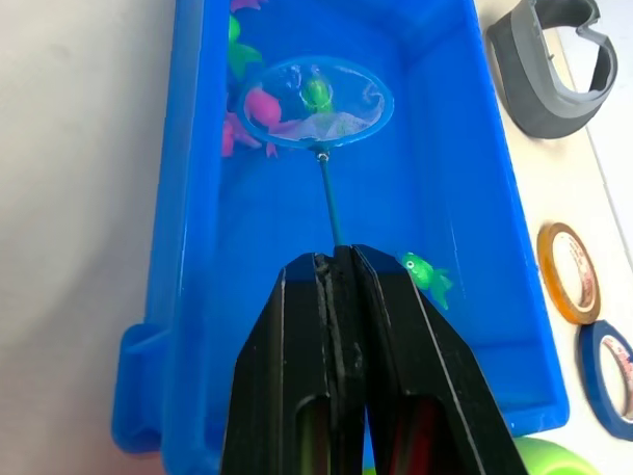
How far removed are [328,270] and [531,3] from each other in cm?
46.2

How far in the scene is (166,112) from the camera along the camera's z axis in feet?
0.646

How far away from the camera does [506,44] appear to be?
42.0 centimetres

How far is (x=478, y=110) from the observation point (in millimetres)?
248

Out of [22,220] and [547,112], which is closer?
[22,220]

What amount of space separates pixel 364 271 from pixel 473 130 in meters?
0.208

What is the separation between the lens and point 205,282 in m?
0.114

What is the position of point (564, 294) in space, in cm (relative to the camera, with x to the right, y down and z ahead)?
(22.8, 5.3, 37.4)

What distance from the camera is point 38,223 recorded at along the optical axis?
0.153m

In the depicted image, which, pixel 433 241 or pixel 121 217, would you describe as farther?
pixel 433 241

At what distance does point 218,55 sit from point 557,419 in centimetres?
22.0

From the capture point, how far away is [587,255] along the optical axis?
426 millimetres

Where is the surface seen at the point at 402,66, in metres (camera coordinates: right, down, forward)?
(0.065, -0.129, 0.303)

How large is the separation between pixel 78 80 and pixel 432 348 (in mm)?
191

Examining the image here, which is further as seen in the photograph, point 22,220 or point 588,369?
point 588,369

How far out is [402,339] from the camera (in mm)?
61

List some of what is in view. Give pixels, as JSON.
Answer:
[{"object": "net", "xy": [327, 103]}]

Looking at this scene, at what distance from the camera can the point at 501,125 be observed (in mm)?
241
